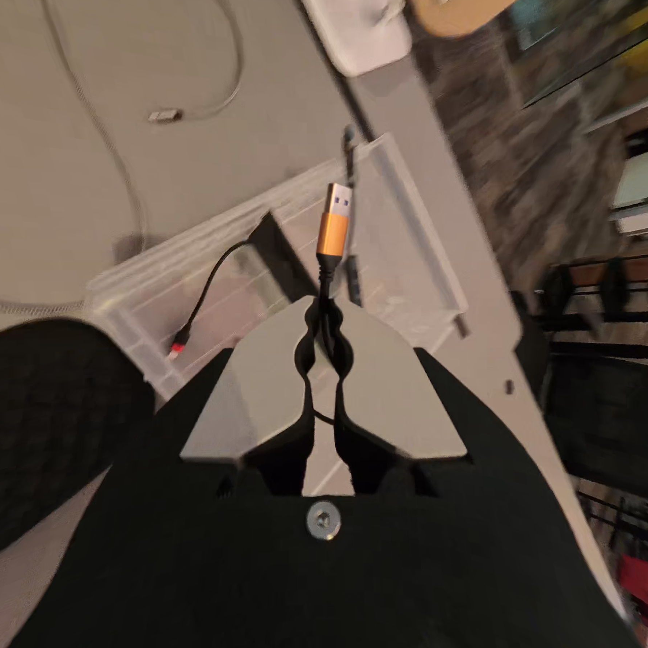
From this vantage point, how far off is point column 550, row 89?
1949 mm
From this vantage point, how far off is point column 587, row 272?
2195 mm
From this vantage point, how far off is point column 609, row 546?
2842 mm
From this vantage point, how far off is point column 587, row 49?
2804 mm
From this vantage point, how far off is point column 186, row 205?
279 mm
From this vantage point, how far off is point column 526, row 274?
2075 mm
